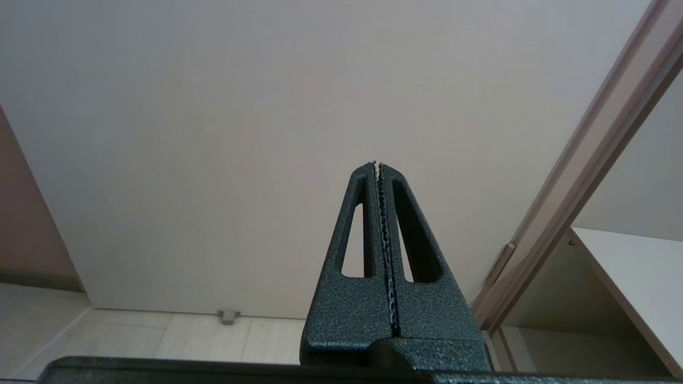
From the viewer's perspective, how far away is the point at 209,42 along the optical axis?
0.495m

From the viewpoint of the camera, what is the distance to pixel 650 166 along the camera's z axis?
1.898 feet

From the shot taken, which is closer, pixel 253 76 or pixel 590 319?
pixel 253 76

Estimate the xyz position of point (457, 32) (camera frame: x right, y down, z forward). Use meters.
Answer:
(0.164, -0.229, 0.483)

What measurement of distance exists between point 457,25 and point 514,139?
22.1cm

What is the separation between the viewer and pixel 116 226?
2.302 ft

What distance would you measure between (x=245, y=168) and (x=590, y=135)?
59.1 cm

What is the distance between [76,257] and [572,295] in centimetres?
113.9

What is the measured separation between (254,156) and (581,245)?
25.01 inches

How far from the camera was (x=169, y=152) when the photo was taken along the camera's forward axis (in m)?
0.600

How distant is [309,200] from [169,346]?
0.520 meters

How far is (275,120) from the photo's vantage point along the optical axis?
1.850ft

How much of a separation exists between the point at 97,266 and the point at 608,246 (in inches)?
42.03

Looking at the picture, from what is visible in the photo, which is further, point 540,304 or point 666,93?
point 540,304

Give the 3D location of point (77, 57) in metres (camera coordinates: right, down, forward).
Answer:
(-0.394, -0.203, 0.509)

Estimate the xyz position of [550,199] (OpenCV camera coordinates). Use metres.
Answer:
(0.397, 0.011, 0.647)

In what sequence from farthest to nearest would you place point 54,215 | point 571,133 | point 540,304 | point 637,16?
point 540,304 → point 54,215 → point 571,133 → point 637,16

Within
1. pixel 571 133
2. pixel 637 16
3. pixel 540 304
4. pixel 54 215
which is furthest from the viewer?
pixel 540 304

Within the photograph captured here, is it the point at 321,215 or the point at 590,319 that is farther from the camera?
the point at 590,319

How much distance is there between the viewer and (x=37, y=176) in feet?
2.069

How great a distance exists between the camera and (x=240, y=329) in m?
0.861

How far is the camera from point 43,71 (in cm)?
52.1

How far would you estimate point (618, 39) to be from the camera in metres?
0.486
